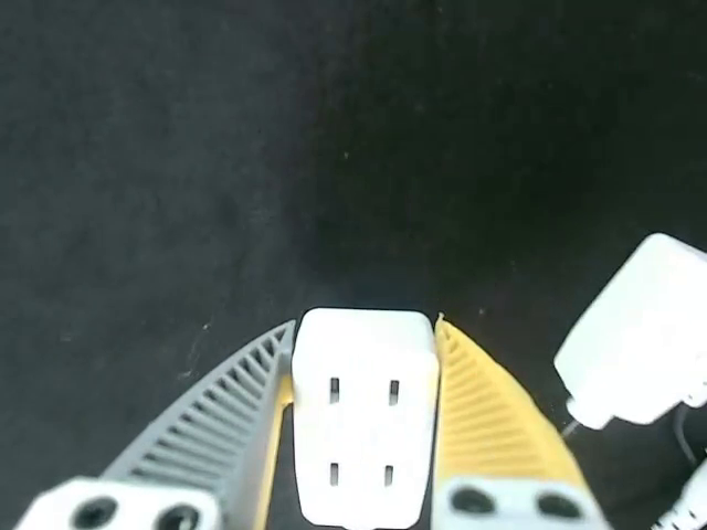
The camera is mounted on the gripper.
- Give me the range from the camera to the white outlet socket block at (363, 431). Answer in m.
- Around 0.115 m
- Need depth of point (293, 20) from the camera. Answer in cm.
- Around 9.6 cm
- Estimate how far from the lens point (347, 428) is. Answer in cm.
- Around 11.4 cm
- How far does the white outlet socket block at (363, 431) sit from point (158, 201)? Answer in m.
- Around 0.070 m
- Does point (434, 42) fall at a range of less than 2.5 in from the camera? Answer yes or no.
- No
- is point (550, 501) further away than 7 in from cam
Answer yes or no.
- No
